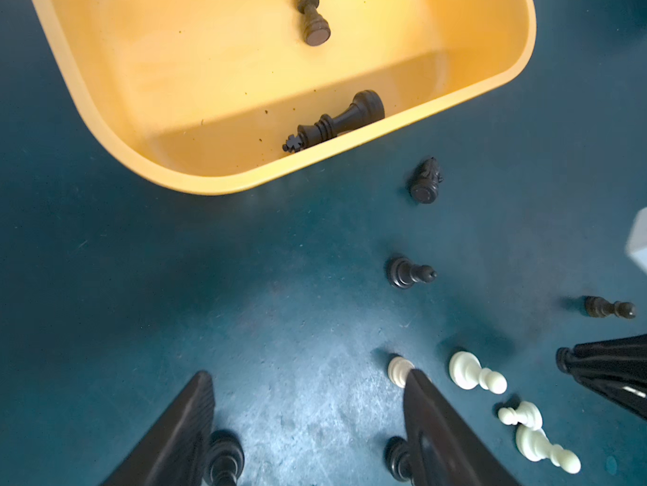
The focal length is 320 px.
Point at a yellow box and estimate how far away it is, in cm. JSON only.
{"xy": [196, 77], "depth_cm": 18.5}
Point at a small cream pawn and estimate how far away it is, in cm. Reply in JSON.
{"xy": [535, 446], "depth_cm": 20.5}
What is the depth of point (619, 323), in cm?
25.4
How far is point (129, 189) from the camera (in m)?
0.170
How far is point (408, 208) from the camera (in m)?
0.215
